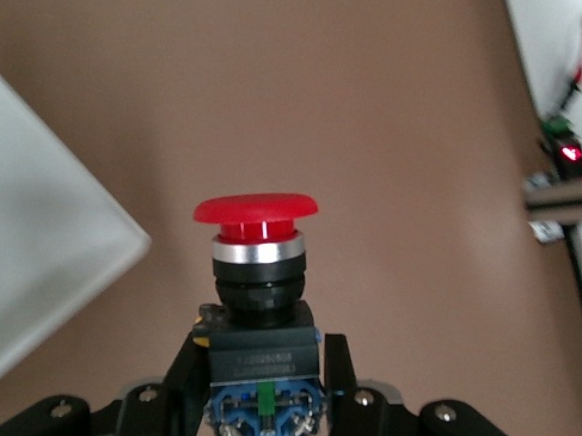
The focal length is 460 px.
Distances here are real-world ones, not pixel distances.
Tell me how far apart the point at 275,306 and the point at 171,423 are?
0.138 feet

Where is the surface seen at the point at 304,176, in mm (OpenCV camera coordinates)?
(14, -43, 475)

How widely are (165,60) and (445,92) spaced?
0.31m

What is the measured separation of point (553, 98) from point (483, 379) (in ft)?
1.09

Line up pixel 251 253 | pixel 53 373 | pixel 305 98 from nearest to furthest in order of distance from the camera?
pixel 251 253, pixel 53 373, pixel 305 98

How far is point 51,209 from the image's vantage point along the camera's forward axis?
294 mm

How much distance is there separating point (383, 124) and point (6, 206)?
14.13 inches

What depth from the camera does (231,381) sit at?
0.14 metres

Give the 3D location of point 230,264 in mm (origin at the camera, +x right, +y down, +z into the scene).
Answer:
(-18, 14, 139)

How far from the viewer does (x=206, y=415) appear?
14.5 centimetres

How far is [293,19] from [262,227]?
405mm

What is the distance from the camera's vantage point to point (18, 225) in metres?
0.29

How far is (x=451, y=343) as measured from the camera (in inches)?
19.67

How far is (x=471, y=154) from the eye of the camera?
517mm

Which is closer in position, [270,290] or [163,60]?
[270,290]

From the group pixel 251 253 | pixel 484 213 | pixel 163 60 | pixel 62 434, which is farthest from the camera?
pixel 484 213

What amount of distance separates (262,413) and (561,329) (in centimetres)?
50.6

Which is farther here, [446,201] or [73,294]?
[446,201]

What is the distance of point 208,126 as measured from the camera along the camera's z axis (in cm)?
45.7

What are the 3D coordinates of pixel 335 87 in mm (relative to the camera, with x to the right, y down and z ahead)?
(47, -140, 488)

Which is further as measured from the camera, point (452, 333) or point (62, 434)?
point (452, 333)

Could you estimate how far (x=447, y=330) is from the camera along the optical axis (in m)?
0.50

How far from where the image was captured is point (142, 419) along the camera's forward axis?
0.366 ft
